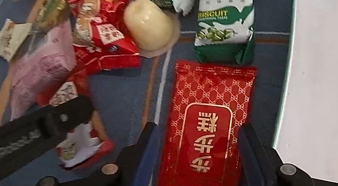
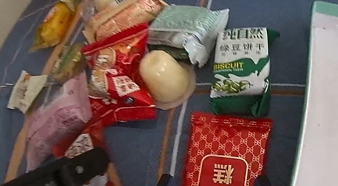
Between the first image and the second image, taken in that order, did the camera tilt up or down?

up

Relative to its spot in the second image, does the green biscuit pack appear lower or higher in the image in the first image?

higher

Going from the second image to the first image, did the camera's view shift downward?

yes

